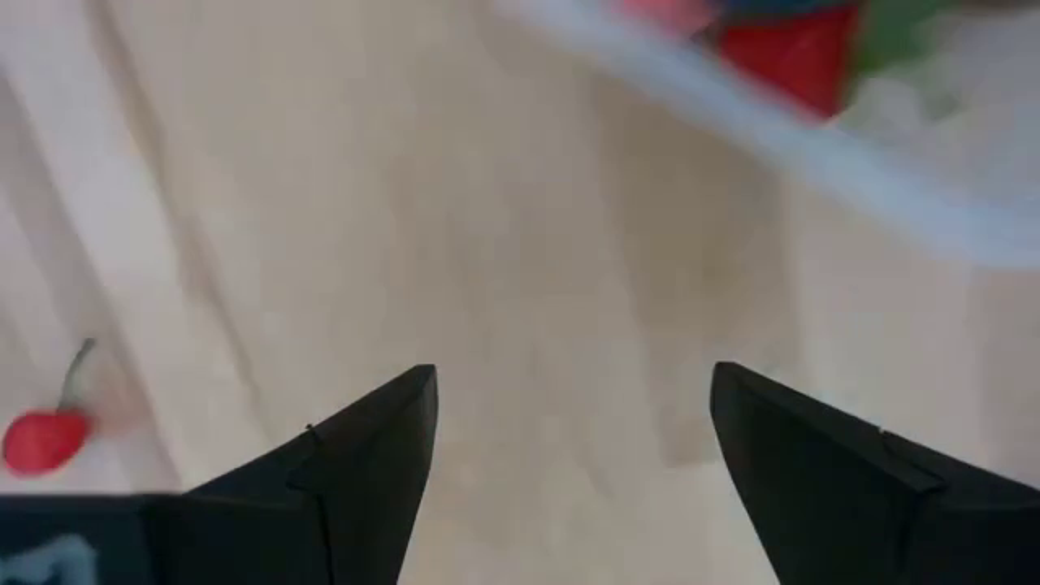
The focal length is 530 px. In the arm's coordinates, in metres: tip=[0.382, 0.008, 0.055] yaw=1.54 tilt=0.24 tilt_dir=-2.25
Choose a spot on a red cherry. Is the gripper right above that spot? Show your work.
Red cherry: at (44, 437)
Spot straight below the gripper: (592, 313)
Gap right in the picture ≈ -0.200 m
Gap up in the picture ≈ -0.053 m
Picture right, in the arm's axes = (cos(yaw), sin(yaw)) = (cos(1.54), sin(1.54)) = (0.031, 1.000)
Picture up, in the arm's axes = (-sin(yaw), cos(yaw)) = (-1.000, 0.031)
Move = gap right · picture right + gap up · picture up = -0.200 · (0.031, 1.000) + (-0.053) · (-1.000, 0.031) = (0.047, -0.202) m
Goal = tip + move = (0.382, 0.008) + (0.047, -0.202) = (0.429, -0.194) m
Distance to move = √(0.047² + (-0.202)²) = 0.207 m
Lined up (within 0.02 m)? 0.207 ≥ 0.02, so no
